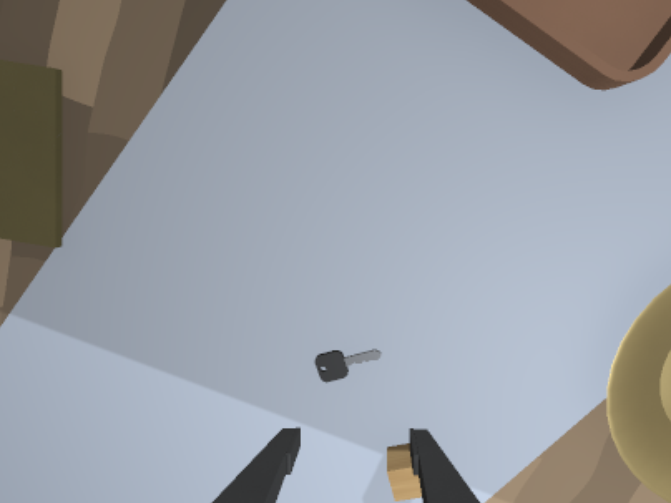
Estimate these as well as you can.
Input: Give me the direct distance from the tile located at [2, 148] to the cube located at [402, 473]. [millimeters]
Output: 312 millimetres.
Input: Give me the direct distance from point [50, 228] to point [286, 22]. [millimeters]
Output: 191 millimetres.
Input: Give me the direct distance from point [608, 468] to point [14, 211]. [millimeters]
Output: 412 millimetres.
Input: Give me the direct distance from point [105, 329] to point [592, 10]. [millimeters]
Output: 345 millimetres.
